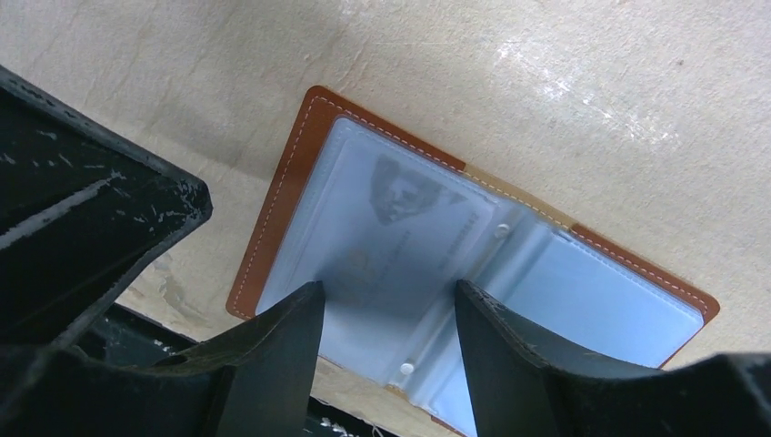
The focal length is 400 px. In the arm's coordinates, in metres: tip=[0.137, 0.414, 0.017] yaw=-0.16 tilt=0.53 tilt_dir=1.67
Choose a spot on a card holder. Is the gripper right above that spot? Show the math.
Card holder: pixel (386, 222)
Spot straight below the gripper: (390, 287)
Error right in the image: about -0.001 m
Error up in the image: about 0.026 m
Image right, in the arm's axes = (cos(yaw), sin(yaw)) = (cos(-0.16), sin(-0.16)) = (0.987, -0.159)
Image up, in the arm's axes = (-sin(yaw), cos(yaw)) = (0.159, 0.987)
Move = error right * image right + error up * image up = -0.001 * (0.987, -0.159) + 0.026 * (0.159, 0.987) = (0.003, 0.026) m
Goal = tip + move = (0.137, 0.414) + (0.003, 0.026) = (0.140, 0.440) m
Length of the move = sqrt(0.003^2 + 0.026^2) = 0.026 m
Lined up (within 0.02 m)? 0.026 >= 0.02, so no
